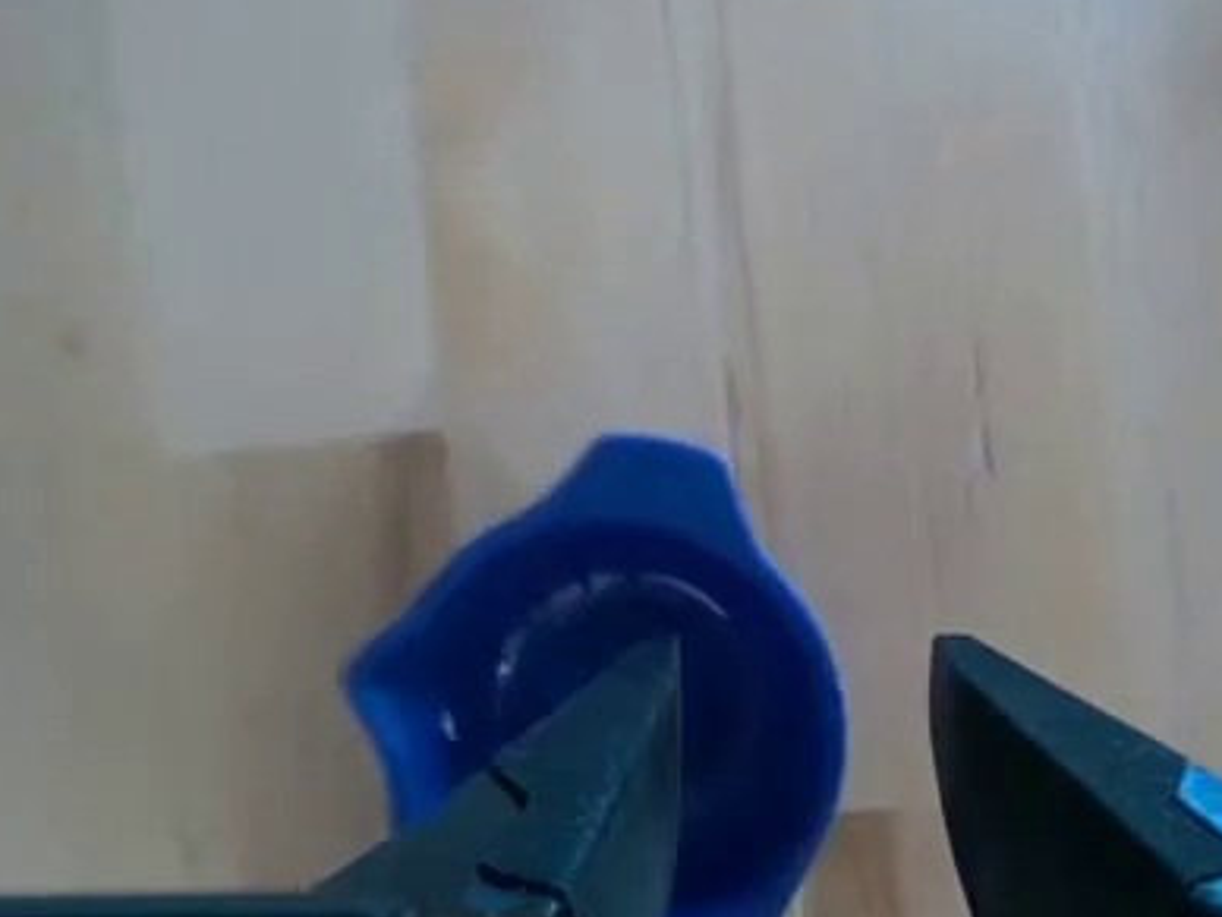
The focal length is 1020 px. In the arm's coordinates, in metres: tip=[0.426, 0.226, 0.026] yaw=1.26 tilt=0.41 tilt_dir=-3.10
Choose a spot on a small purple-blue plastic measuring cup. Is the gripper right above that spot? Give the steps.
Small purple-blue plastic measuring cup: at (760, 704)
Spot straight below the gripper: (823, 669)
Error right in the image: about -0.008 m
Error up in the image: about -0.005 m
Image right, in the arm's axes = (cos(yaw), sin(yaw)) = (cos(1.26), sin(1.26)) = (0.306, 0.952)
Image up, in the arm's axes = (-sin(yaw), cos(yaw)) = (-0.952, 0.306)
Move = error right * image right + error up * image up = -0.008 * (0.306, 0.952) + (-0.005) * (-0.952, 0.306) = (0.002, -0.009) m
Target = tip + move = (0.426, 0.226) + (0.002, -0.009) = (0.428, 0.217) m
Distance to move = sqrt(0.002^2 + (-0.009)^2) = 0.009 m
Lined up (within 0.02 m)? 0.009 < 0.02, so yes
